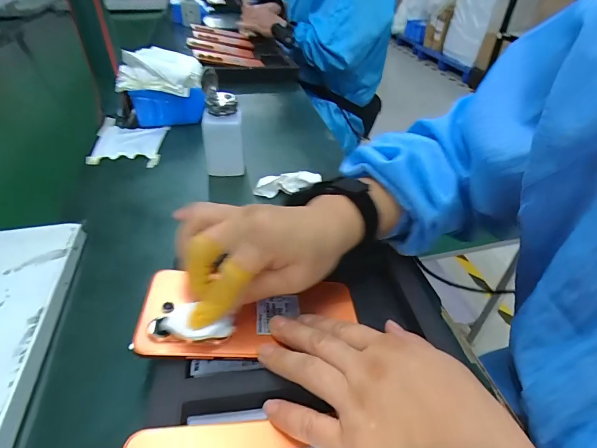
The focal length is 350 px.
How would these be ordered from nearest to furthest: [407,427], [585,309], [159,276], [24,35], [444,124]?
1. [407,427]
2. [585,309]
3. [159,276]
4. [444,124]
5. [24,35]

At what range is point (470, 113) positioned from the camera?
31.7 cm

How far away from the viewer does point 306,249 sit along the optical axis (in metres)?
0.258

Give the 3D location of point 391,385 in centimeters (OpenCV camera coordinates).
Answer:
(5.1, 8.8, 19.2)

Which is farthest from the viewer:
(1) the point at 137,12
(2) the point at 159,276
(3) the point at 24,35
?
(3) the point at 24,35

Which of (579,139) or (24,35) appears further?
(24,35)

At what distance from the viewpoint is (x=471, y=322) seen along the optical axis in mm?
1101

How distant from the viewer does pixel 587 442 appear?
18.0 centimetres

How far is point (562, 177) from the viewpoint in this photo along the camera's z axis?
0.720 feet

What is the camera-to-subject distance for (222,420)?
0.239 metres

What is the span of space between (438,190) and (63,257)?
0.350 meters

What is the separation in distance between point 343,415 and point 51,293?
0.263 m

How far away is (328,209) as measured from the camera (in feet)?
0.967

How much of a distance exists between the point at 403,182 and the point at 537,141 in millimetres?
98

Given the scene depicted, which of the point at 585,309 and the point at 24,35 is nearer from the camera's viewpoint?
the point at 585,309

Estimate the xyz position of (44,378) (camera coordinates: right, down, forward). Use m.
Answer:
(-0.181, 0.110, 0.251)

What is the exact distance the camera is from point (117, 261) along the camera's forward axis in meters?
0.364

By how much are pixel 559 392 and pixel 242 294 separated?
0.202 meters

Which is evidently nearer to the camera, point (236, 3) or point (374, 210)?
point (374, 210)

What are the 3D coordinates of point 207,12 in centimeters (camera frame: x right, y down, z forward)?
(-33.3, -77.6, 128.8)

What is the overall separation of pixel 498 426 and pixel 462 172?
0.206 metres

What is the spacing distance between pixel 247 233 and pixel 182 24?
126.4cm

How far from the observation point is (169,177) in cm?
49.9
